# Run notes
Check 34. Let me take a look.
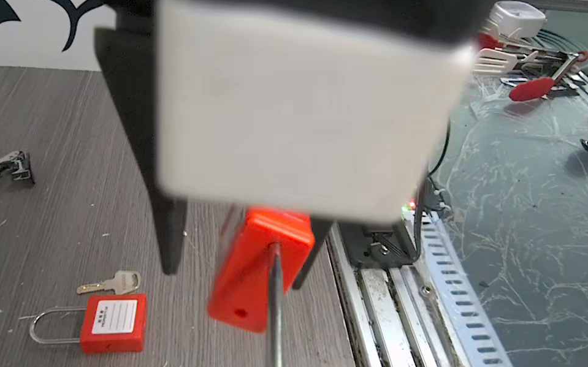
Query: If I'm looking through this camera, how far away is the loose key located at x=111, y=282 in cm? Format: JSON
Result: {"estimate_cm": 35.5}
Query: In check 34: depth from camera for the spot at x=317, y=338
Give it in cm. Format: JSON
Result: {"estimate_cm": 35.5}
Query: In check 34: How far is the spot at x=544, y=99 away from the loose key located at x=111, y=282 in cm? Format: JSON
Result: {"estimate_cm": 71.7}
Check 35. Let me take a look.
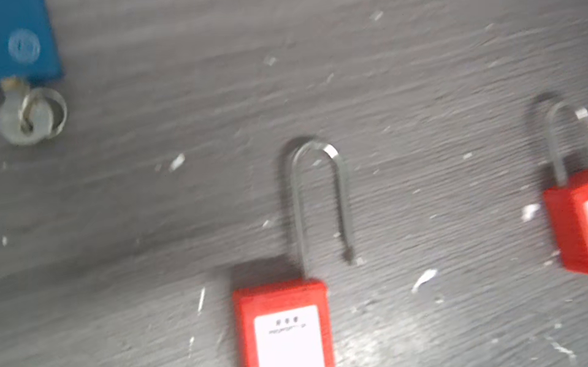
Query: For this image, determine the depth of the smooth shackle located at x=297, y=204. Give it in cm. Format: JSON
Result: {"estimate_cm": 19.2}
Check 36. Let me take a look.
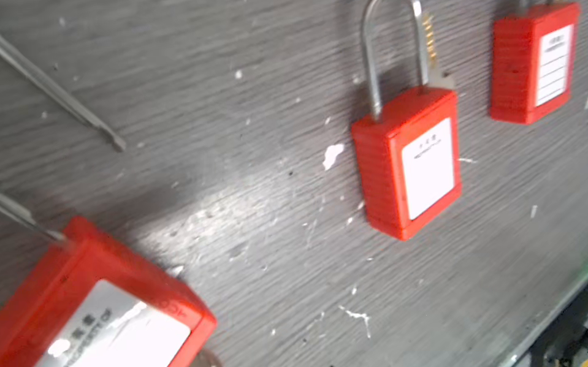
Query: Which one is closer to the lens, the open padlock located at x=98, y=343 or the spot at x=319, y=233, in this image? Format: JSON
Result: {"estimate": "open padlock located at x=98, y=343"}
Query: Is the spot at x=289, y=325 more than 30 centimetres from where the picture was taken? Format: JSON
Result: {"estimate": false}
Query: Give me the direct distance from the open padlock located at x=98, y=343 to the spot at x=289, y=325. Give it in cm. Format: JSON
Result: {"estimate_cm": 8.3}
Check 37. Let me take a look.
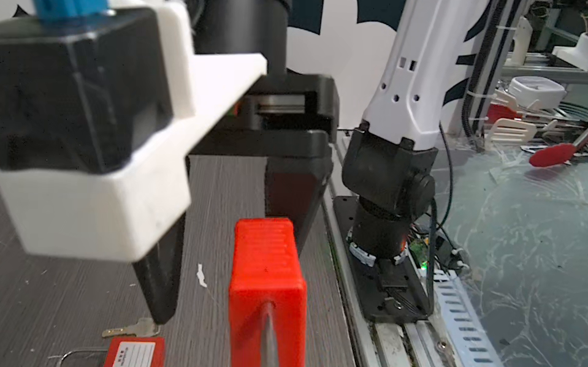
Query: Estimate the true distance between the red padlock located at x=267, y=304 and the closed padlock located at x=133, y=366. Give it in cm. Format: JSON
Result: {"estimate_cm": 28.0}
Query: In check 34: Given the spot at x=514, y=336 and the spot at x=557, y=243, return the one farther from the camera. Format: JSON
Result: {"estimate": "spot at x=557, y=243"}
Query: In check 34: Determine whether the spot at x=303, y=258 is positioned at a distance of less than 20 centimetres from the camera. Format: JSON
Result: {"estimate": true}
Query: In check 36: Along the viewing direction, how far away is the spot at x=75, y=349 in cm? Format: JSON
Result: {"estimate_cm": 9.7}
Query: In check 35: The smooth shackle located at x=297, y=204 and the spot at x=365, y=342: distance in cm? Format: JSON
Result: {"estimate_cm": 7.3}
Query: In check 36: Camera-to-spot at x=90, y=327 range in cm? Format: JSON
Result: {"estimate_cm": 9.8}
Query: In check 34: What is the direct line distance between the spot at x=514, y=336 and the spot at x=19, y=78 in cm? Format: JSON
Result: {"estimate_cm": 66.0}
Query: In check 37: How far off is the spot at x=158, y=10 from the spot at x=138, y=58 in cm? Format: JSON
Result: {"estimate_cm": 1.4}
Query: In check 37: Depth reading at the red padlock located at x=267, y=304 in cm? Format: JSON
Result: {"estimate_cm": 10.4}
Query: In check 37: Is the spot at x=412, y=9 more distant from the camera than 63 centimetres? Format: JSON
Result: {"estimate": false}
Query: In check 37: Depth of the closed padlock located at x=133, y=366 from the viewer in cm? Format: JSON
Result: {"estimate_cm": 32.7}
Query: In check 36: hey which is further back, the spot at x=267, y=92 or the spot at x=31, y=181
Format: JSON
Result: {"estimate": "spot at x=267, y=92"}
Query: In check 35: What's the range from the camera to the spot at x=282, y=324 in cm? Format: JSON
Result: {"estimate_cm": 16.8}
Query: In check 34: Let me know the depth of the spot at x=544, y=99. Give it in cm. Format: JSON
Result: {"estimate_cm": 71.9}
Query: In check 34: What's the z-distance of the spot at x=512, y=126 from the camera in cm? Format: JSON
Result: {"estimate_cm": 64.3}
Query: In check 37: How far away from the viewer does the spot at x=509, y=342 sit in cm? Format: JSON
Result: {"estimate_cm": 41.1}
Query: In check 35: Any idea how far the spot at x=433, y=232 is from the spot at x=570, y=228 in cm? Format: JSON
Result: {"estimate_cm": 7.9}
